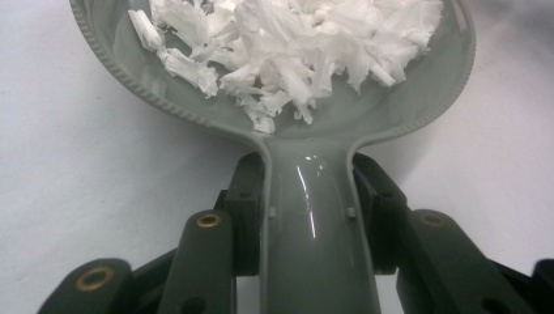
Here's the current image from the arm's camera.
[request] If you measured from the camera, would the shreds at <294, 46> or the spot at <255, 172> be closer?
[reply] The spot at <255, 172>.
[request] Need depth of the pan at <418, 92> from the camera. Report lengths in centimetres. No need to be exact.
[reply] ~13 centimetres.
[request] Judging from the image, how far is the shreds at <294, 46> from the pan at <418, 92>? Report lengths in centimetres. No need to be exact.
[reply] ~6 centimetres.
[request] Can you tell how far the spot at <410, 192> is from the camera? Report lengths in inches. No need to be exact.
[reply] ~6 inches.
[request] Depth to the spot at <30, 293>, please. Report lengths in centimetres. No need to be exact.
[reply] ~11 centimetres.
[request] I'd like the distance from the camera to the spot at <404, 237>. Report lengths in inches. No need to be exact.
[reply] ~3 inches.
